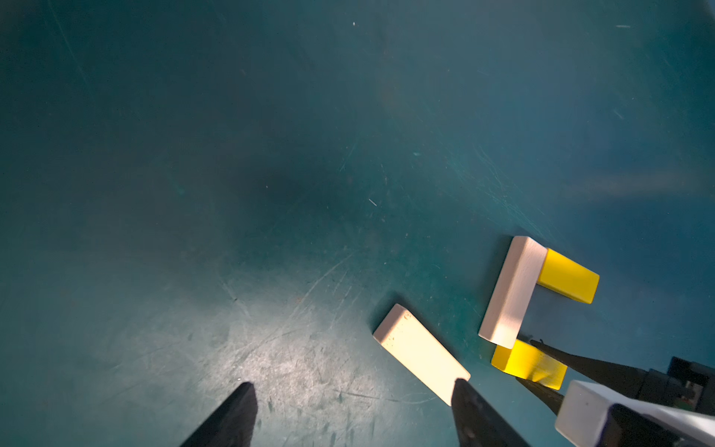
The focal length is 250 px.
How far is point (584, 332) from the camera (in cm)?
27.4
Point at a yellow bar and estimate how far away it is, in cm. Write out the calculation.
Position in the image: (564, 276)
Opposite edges: (562, 294), (575, 262)
Apparent size = sqrt((575 - 562)**2 + (294 - 262)**2) = 35 px
Real size ~ 3.0 cm
Distance from the camera = focal length * real size / apparent size = 250 * 3.0 / 35 = 21.4 cm
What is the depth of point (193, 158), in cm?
12.8
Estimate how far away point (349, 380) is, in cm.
17.4
